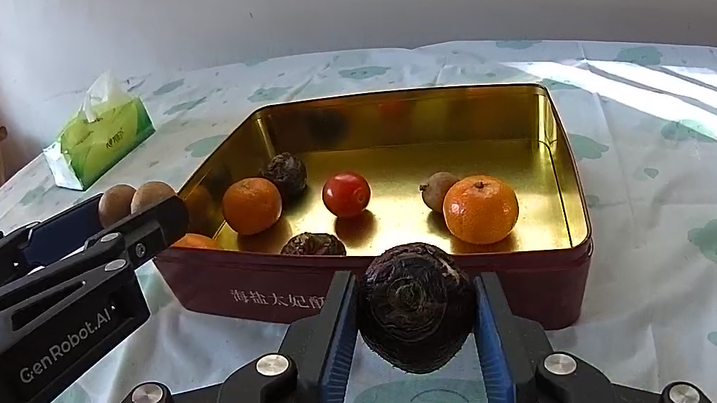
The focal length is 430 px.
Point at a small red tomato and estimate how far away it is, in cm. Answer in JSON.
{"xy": [346, 194], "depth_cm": 26.5}
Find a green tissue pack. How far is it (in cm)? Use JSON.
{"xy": [112, 122], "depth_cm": 41.3}
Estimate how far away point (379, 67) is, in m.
0.522
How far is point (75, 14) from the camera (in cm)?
89.4
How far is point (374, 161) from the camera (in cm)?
33.2
